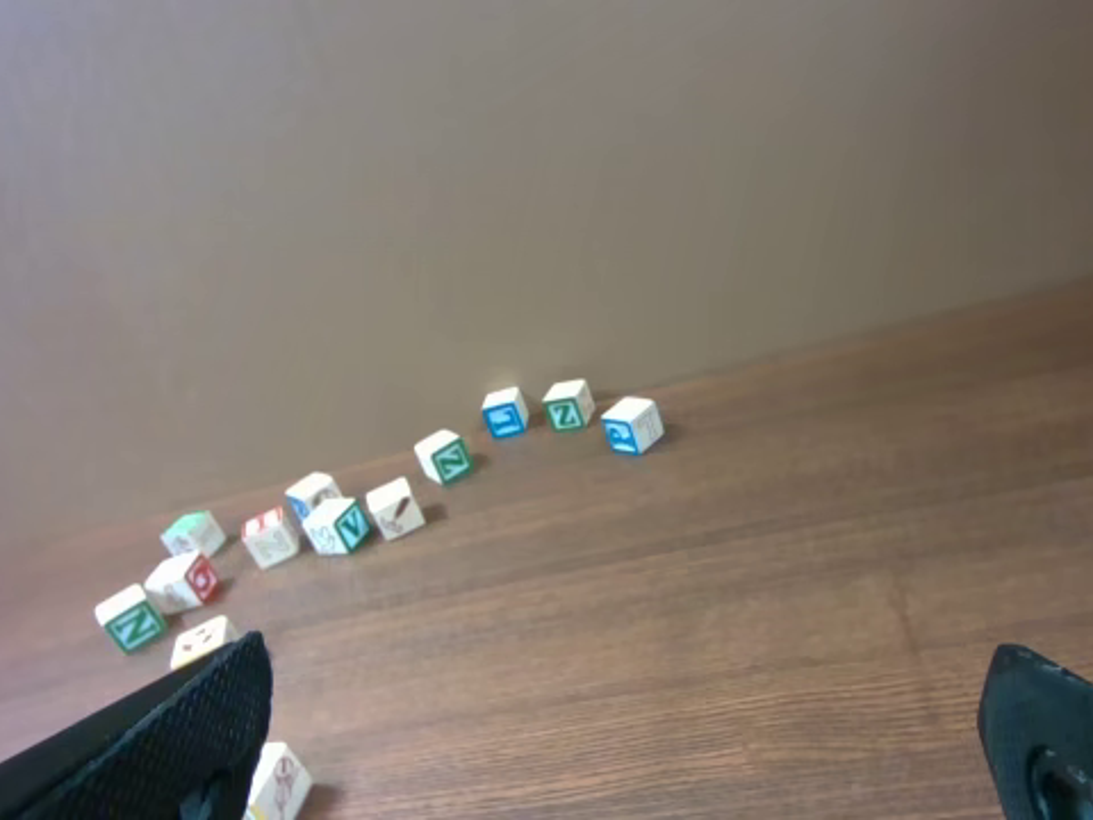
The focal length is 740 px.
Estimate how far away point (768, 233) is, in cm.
57.8
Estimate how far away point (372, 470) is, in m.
0.655
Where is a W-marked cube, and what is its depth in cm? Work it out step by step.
Location: (338, 525)
Edge pixels: (324, 502), (350, 552)
Span in the image = sqrt((350 - 324)^2 + (552 - 502)^2) = 56 px
Actual span ≈ 4.1 cm
Distance from the camera = focal length * actual span / span in the image = 740 * 4.1 / 56 = 54.2 cm
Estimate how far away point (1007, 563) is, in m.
0.340
